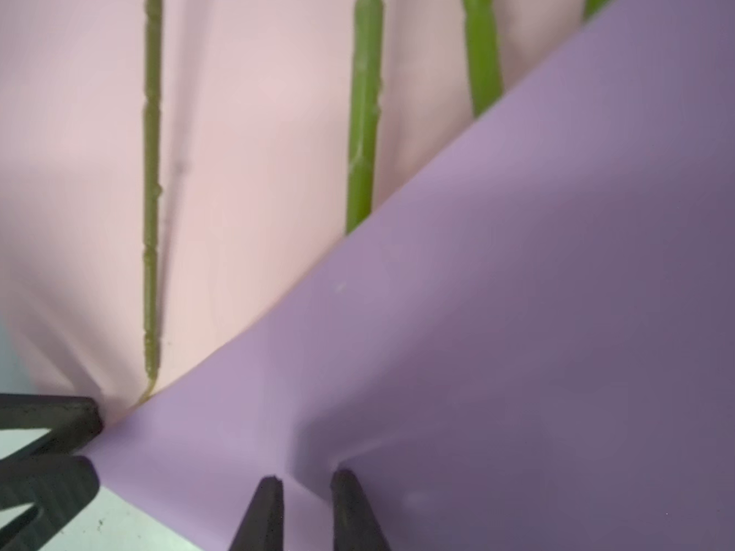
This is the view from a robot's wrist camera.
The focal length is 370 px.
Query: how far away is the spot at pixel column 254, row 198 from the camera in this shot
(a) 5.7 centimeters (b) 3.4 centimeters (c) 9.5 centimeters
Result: (c) 9.5 centimeters
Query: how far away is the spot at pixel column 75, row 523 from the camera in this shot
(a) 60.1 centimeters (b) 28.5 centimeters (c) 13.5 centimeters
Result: (c) 13.5 centimeters
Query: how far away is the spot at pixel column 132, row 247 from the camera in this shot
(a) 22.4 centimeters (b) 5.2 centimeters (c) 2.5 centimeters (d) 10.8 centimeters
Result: (d) 10.8 centimeters
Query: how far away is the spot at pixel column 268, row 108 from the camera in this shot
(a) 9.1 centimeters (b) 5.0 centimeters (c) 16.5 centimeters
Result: (a) 9.1 centimeters
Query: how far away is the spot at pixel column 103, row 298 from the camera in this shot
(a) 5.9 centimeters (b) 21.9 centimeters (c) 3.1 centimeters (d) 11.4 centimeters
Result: (d) 11.4 centimeters
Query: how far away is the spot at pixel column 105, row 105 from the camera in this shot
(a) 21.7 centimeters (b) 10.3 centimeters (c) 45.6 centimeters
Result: (b) 10.3 centimeters
